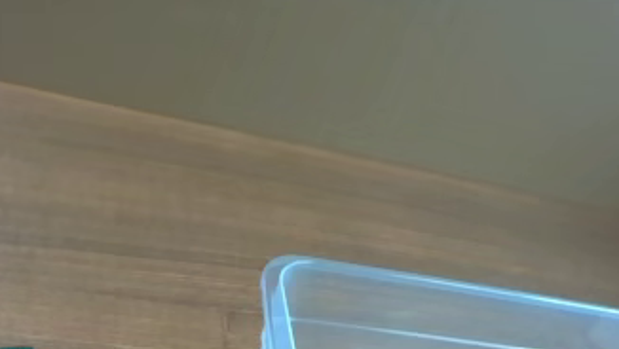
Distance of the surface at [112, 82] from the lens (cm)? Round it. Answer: 57 centimetres.
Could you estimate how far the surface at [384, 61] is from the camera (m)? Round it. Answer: 0.60 metres.
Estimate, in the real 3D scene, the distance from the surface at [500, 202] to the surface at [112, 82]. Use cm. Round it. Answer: 41 centimetres.
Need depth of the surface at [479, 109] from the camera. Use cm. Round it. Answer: 64 centimetres.
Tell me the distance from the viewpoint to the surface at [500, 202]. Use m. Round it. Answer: 0.67 metres.
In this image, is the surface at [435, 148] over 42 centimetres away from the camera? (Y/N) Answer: Y.
